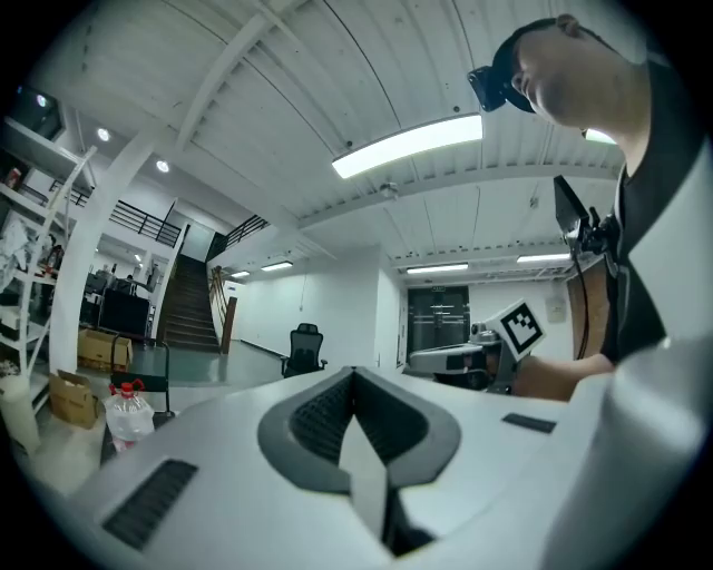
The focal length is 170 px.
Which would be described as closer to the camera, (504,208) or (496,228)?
(504,208)

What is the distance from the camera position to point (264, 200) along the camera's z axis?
2.106 metres

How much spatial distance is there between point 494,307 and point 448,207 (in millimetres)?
3648

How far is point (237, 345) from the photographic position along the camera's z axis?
4140mm

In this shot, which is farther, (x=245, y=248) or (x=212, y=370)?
(x=245, y=248)

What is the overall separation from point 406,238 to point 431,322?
3024mm

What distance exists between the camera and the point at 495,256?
279.5cm

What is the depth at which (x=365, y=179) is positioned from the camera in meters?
1.809

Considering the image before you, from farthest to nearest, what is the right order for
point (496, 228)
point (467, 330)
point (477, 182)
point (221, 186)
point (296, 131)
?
point (467, 330)
point (496, 228)
point (221, 186)
point (477, 182)
point (296, 131)

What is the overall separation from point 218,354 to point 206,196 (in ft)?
20.099

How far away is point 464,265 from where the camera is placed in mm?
2749

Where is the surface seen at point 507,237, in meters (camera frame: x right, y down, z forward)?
(2.833, -0.872, 2.415)

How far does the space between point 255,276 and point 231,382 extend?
4368 mm

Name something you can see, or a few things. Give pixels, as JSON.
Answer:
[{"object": "jug", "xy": [127, 414]}]

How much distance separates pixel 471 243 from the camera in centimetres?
280.5

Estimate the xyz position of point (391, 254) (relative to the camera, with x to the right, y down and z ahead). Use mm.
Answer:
(829, -673, 3638)

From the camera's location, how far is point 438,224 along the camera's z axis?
2.439 metres

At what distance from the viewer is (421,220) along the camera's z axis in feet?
7.969
